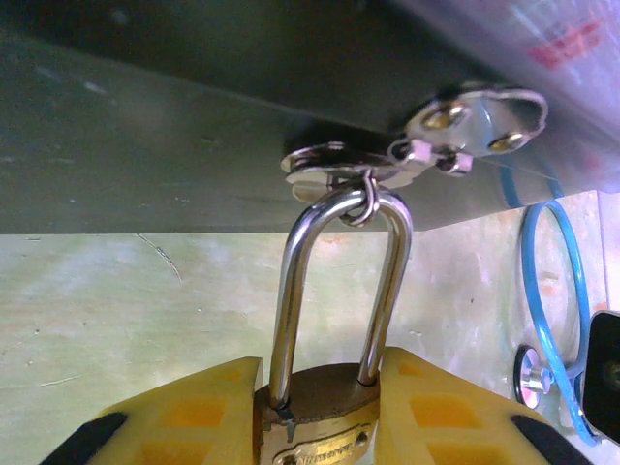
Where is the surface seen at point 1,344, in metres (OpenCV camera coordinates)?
(-0.072, 0.026, 0.088)

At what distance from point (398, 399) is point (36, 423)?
0.281 feet

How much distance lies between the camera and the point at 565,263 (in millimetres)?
368

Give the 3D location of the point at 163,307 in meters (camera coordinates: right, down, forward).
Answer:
(-0.044, 0.022, 0.113)

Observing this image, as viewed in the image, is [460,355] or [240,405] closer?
[240,405]

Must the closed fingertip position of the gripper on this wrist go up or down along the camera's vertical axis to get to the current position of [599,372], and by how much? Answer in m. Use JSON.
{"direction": "down", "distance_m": 0.019}

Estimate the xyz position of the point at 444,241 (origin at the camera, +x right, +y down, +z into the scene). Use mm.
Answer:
(78, 6, 222)

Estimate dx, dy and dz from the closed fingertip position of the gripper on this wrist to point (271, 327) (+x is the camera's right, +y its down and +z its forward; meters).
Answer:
(-0.015, 0.005, 0.042)

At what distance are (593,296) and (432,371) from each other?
0.456 meters

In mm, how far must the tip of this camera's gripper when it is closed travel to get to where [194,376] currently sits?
30

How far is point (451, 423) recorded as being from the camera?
0.068m

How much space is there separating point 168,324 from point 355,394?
0.202ft

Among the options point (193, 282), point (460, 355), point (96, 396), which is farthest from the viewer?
point (460, 355)

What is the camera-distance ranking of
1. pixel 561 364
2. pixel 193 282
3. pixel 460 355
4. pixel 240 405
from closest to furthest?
1. pixel 240 405
2. pixel 193 282
3. pixel 460 355
4. pixel 561 364

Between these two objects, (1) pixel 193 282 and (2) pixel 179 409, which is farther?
(1) pixel 193 282

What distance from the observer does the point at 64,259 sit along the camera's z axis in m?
0.097

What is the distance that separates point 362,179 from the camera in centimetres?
6.1

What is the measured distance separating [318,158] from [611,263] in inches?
24.17

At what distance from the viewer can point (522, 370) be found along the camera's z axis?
0.269m

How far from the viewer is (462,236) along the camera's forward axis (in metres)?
0.237

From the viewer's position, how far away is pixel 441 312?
212 mm

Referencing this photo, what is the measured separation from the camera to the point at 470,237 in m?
0.243

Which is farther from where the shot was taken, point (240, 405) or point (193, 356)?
point (193, 356)

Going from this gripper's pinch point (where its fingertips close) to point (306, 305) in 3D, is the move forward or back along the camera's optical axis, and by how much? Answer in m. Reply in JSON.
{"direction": "forward", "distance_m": 0.054}

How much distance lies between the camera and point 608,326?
128mm

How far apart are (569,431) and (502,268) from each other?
0.588ft

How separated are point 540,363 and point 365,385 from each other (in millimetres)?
269
